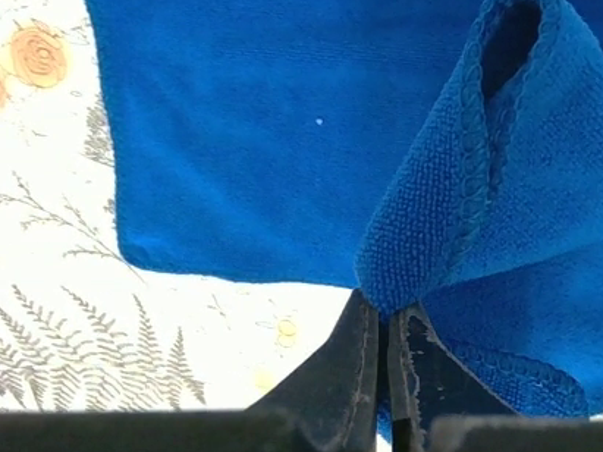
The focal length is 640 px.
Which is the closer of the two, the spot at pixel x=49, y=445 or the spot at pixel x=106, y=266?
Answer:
That would be the spot at pixel x=49, y=445.
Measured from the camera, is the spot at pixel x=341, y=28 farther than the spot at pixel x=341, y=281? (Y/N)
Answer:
N
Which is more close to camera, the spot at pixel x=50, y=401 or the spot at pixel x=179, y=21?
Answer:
The spot at pixel x=179, y=21 sits closer.
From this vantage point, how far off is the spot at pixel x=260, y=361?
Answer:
That's 0.327 m.
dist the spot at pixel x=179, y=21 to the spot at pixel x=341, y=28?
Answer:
Estimated: 0.067 m.
